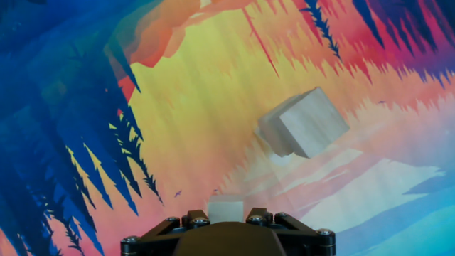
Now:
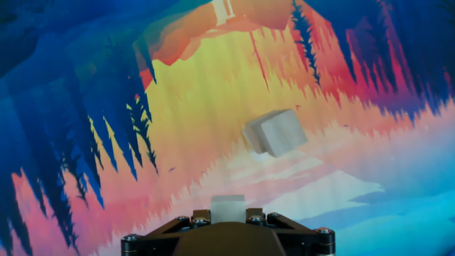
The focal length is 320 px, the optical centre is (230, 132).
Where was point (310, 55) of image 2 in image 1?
[321, 23]
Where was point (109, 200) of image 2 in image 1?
[109, 245]
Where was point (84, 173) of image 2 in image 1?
[74, 217]
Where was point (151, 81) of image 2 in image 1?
[134, 90]
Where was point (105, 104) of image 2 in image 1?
[83, 128]
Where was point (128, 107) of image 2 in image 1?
[111, 126]
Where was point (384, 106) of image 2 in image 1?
[423, 69]
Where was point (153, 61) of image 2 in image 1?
[132, 65]
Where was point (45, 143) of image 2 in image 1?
[21, 188]
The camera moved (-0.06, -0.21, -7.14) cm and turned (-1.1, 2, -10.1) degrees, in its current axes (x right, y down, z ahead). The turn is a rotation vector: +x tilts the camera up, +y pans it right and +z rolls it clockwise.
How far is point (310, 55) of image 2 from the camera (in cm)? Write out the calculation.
Match in image 1: (321, 23)
Lens distortion: small
Without the rotation = (321, 23) rotated by (1.1, -2, 10.1) degrees = (328, 34)
Parallax in y = 34 − 55 = -21 px
Pixels from centre = 34 − 132 = -98 px
Depth = (focal length × move down − pixels from centre × move ahead) / parallax = (320 × (-0.21) − (-98) × (-7.14)) / (-21) = (-67.2 − 699.72) / (-21) = -766.92 / (-21) = 36.5 cm
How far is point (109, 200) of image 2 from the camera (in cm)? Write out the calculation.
Match in image 1: (109, 245)
Lens distortion: small
Without the rotation = (109, 245) rotated by (1.1, -2, 10.1) degrees = (79, 216)
Parallax in x = 79 − 109 = -30 px
Pixels from centre = 79 − 230 = -151 px
Depth = (focal length × move right − pixels from centre × move ahead) / parallax = (320 × (-0.06) − (-151) × (-7.14)) / (-30) = (-19.2 − 1078.14) / (-30) = -1097.34 / (-30) = 36.6 cm
